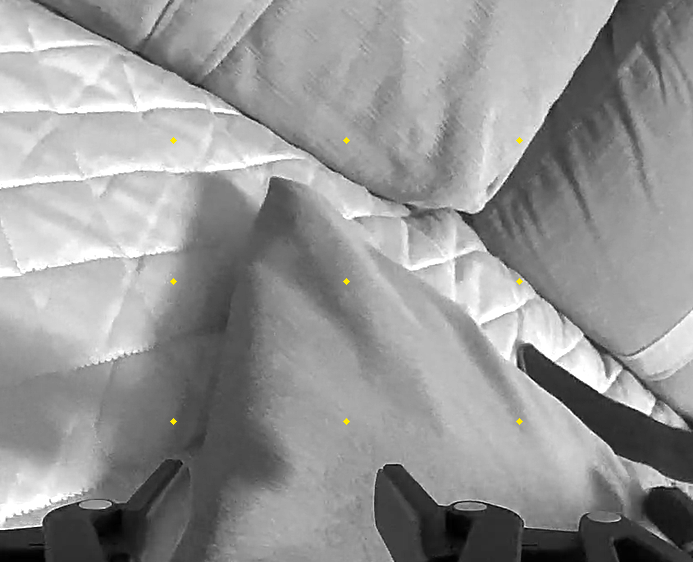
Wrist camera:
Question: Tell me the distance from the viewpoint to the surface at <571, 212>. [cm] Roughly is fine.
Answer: 38

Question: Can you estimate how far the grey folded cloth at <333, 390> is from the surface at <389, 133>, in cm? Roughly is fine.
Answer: 18

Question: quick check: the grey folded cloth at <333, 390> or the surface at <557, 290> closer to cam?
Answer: grey folded cloth at <333, 390>

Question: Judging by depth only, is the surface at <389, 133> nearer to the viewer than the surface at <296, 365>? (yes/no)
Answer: no

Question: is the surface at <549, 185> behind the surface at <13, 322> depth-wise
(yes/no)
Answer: yes

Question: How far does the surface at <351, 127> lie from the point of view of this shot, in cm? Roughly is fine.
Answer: 33

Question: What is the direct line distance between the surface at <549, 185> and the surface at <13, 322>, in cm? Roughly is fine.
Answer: 32

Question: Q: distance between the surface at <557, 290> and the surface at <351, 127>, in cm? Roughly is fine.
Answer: 19

